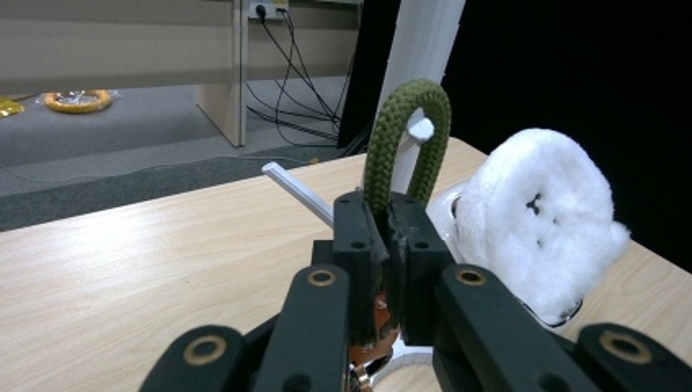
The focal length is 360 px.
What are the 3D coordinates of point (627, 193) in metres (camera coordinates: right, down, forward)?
(0.715, -0.007, 0.893)

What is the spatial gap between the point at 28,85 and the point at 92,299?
1.32m

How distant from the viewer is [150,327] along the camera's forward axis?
0.26 m

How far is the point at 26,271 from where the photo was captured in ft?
0.91

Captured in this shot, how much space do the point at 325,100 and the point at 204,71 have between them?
2.126ft

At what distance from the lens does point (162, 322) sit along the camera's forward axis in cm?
26.4

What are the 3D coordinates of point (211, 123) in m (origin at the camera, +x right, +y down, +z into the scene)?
(-0.724, -0.392, 1.901)

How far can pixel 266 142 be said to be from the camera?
1.79m

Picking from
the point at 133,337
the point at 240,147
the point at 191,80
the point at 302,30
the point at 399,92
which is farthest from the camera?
the point at 240,147

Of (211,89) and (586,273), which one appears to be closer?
(586,273)

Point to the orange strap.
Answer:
[377, 348]

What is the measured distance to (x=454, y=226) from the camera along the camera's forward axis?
0.24m

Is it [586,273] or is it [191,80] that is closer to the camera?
[586,273]

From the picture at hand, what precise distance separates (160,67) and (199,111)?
2.105 feet

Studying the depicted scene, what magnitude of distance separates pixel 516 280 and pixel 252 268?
217mm

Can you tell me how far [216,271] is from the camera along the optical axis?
311mm

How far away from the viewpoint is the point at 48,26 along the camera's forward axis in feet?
3.62

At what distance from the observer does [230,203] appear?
391 millimetres
